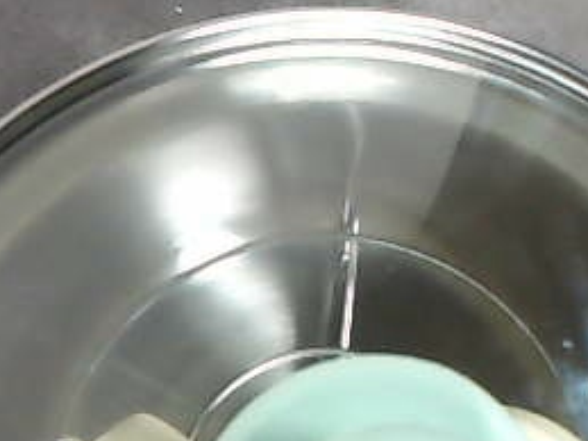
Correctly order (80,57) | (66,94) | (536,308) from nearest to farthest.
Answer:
(66,94) < (536,308) < (80,57)

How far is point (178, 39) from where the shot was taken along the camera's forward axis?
162 millimetres

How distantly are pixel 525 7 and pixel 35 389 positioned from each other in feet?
0.667

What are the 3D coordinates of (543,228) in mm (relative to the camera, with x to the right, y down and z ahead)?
(44, 1, 178)

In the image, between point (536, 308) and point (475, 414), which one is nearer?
point (475, 414)

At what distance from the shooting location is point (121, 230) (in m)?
0.177

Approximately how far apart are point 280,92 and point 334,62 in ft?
0.033

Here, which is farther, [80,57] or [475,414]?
[80,57]

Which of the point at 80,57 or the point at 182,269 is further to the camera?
the point at 80,57

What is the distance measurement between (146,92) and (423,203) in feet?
0.177

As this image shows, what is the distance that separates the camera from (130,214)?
6.93 inches

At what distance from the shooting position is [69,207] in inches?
6.67

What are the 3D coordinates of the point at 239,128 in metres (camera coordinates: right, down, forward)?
(-0.009, -0.015, 0.172)

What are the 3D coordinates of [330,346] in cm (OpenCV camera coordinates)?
(0.7, 2.5, 20.3)

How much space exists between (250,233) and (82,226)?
3.1 cm

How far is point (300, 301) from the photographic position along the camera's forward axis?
19.9 centimetres

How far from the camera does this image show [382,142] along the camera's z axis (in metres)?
0.178

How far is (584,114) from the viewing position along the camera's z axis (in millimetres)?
169

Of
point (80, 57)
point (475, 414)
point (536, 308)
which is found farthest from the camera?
point (80, 57)

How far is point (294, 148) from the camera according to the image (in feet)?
0.583

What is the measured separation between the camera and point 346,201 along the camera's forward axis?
0.188 meters

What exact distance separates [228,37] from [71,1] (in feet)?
0.524

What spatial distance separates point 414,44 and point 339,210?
0.036 meters
